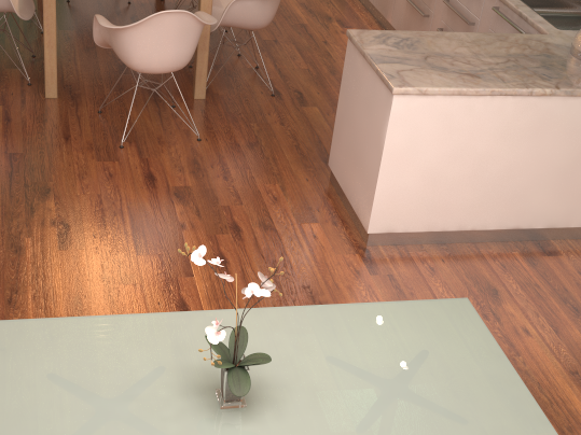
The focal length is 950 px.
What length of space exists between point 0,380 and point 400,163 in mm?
2417

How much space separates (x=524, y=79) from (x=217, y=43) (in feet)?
9.95

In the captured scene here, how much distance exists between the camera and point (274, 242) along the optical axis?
4869 millimetres

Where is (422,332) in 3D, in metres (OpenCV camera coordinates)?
(0.47, 0.41, 3.41)

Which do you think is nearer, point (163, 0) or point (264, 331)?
point (264, 331)

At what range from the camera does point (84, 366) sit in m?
3.03

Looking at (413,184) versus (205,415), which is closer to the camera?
(205,415)

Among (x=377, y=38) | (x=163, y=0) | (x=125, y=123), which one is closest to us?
(x=377, y=38)

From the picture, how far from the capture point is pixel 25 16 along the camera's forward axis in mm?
5988

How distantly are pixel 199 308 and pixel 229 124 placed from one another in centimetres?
197

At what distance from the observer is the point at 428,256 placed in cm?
493

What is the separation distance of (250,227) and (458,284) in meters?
1.11

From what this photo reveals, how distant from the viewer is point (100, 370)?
119 inches

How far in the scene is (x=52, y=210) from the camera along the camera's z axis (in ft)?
16.0

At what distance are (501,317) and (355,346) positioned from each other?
147 centimetres

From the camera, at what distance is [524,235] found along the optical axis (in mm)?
5167

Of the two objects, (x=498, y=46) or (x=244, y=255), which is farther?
(x=498, y=46)

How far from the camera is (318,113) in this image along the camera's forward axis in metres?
6.31

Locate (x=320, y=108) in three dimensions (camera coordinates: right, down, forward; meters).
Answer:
(0.20, -0.73, 6.39)

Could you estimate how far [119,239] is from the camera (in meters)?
4.72

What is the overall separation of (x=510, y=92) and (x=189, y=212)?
1.74 m

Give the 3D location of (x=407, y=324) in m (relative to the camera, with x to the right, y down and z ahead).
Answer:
(0.42, 0.39, 3.44)

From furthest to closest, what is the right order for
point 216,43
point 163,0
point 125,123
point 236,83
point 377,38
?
point 163,0
point 216,43
point 236,83
point 125,123
point 377,38
